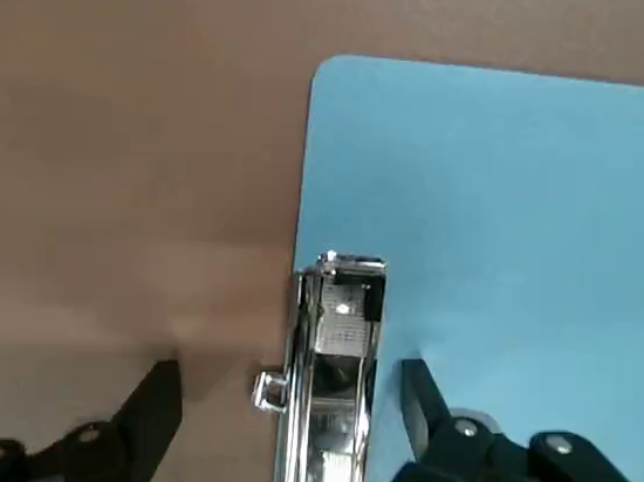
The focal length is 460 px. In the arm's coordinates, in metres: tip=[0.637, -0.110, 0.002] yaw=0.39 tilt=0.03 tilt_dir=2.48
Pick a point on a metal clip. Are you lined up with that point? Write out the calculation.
Metal clip: at (321, 394)
Spot straight below the gripper: (294, 368)
Error right in the picture ≈ 0.010 m
Error up in the picture ≈ -0.003 m
Picture right, in the arm's axes = (cos(yaw), sin(yaw)) = (cos(0.39), sin(0.39)) = (0.925, 0.380)
Picture up, in the arm's axes = (-sin(yaw), cos(yaw)) = (-0.380, 0.925)
Move = error right * picture right + error up * picture up = 0.010 * (0.925, 0.380) + (-0.003) * (-0.380, 0.925) = (0.010, 0.001) m
Goal = tip + move = (0.637, -0.110) + (0.010, 0.001) = (0.647, -0.109) m
Length of the move = sqrt(0.010^2 + 0.001^2) = 0.010 m
Lined up (within 0.02 m)? 0.010 < 0.02, so yes
